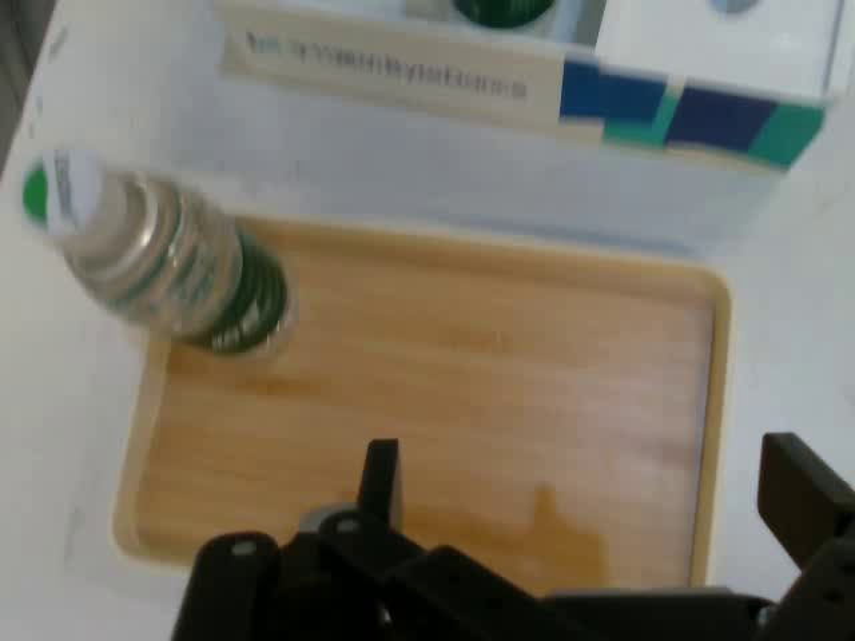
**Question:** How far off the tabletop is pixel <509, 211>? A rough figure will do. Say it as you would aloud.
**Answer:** zero millimetres

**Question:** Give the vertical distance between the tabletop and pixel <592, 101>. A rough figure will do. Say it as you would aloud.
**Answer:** forty-two millimetres

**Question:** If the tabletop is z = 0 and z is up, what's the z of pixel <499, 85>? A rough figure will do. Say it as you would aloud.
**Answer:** forty-four millimetres

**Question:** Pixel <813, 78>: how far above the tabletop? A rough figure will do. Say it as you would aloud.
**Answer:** seventy-eight millimetres

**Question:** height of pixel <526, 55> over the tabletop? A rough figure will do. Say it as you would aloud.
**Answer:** seventy-six millimetres

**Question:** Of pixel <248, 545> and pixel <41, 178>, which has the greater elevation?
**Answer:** pixel <248, 545>

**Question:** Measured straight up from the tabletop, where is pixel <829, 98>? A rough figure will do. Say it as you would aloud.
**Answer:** seventy-nine millimetres

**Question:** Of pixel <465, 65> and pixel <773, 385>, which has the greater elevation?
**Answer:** pixel <465, 65>

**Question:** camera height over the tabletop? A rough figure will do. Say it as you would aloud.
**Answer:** four hundred twenty-five millimetres

